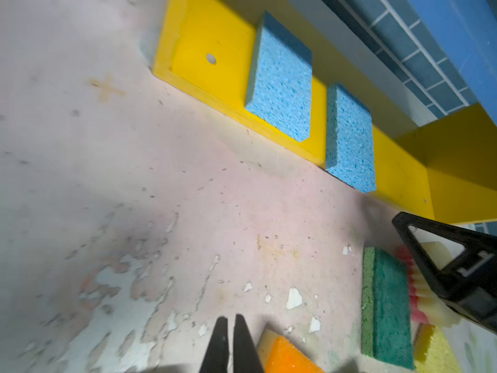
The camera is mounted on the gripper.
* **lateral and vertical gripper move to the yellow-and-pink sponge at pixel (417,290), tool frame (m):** right 0.25 and down 0.13
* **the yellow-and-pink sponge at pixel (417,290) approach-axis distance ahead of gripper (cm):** 14
